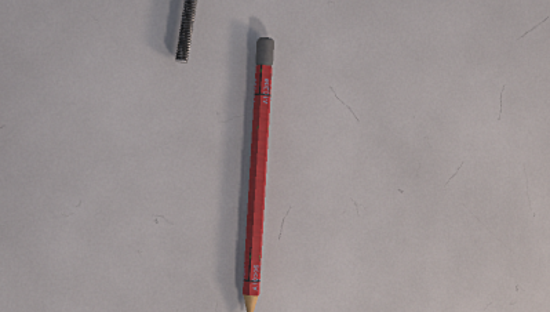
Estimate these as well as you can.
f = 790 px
Query: Tell me the distance from the camera to point column 538, row 206.
Result: The depth is 39.9 centimeters.
Query: dist point column 199, row 203 to point column 375, row 253?
Result: That's roughly 8.6 centimeters.
Query: Let me know the depth of point column 479, row 283.
Result: The camera is 38.7 centimeters from point column 479, row 283.
Query: what is distance of point column 388, row 97 to the camera
Result: Around 37.2 centimeters.
Query: distance from camera to the bolt located at column 189, row 11?
Result: The camera is 33.3 centimeters from the bolt located at column 189, row 11.
Query: What's the distance to the pencil located at column 258, row 173 from the camera position?
Result: 34.2 centimeters or so.
Query: What's the depth of point column 199, row 203 in this frame?
Result: Estimated at 34.0 centimeters.
Query: Depth reading at point column 131, row 71?
Result: Point column 131, row 71 sits about 33.1 centimeters away.
